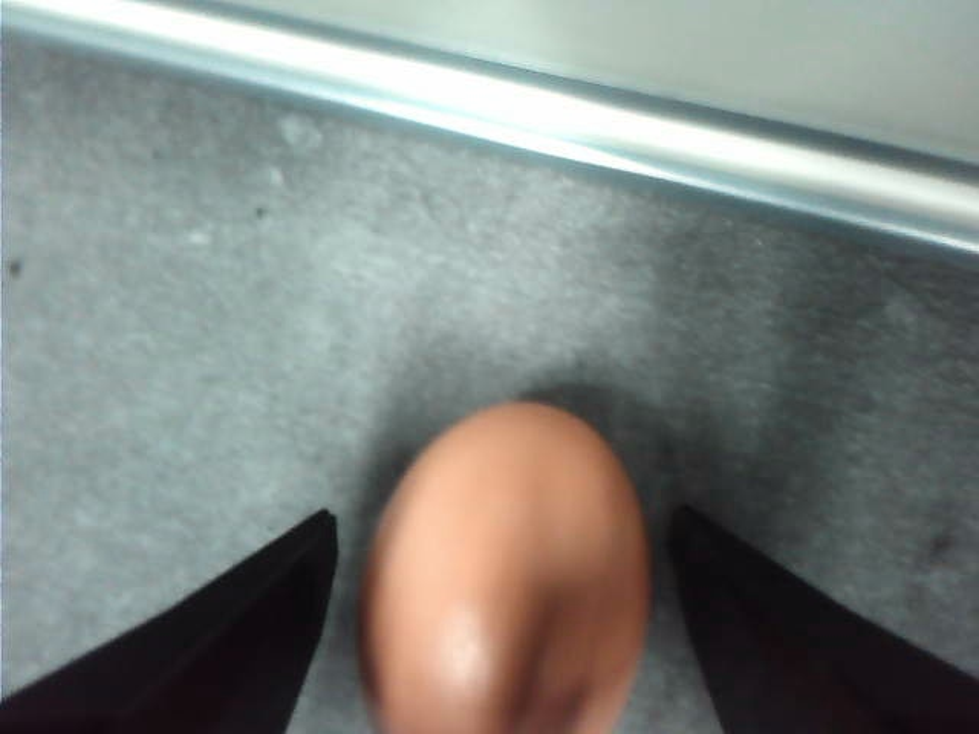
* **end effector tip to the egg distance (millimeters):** 32
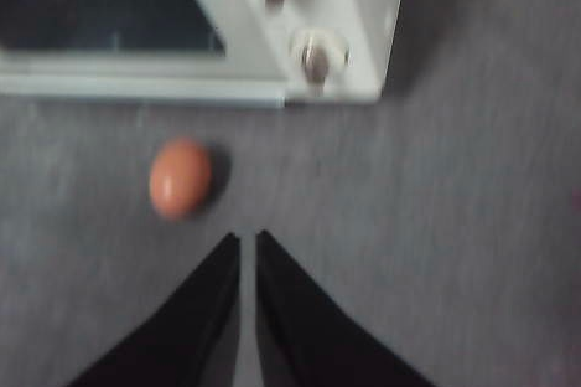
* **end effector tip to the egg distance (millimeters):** 270
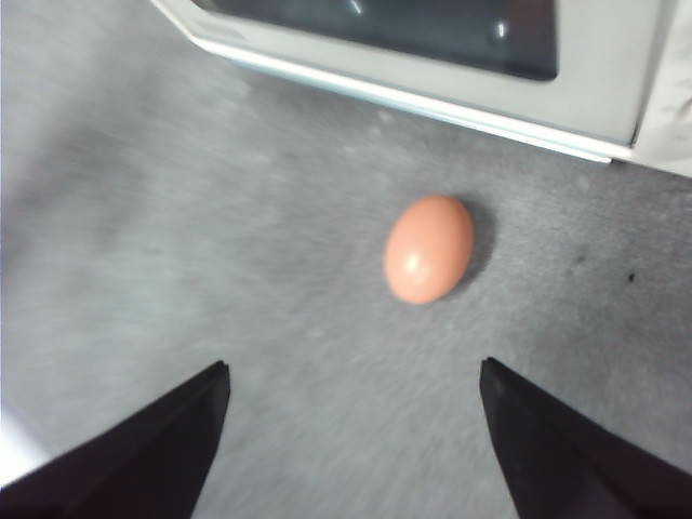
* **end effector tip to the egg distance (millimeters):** 130
